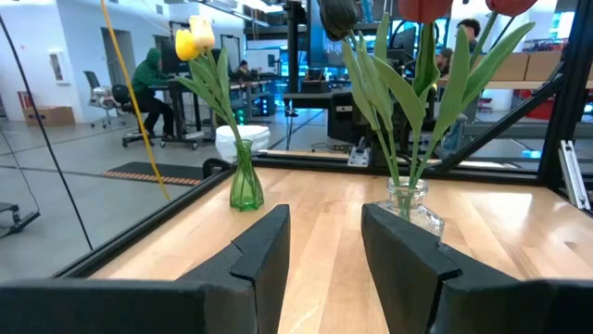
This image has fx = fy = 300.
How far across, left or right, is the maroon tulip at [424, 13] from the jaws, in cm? right 7.5 cm
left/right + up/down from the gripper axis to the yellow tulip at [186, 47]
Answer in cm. left 18.5 cm / up 7.5 cm
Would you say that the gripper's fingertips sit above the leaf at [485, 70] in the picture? no
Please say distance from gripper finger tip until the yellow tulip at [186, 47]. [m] 0.446 m
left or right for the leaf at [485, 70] right
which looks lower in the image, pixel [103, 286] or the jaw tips pixel [103, 286]
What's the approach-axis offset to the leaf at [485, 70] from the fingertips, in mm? 169 mm
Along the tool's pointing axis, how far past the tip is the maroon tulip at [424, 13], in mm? 130 mm
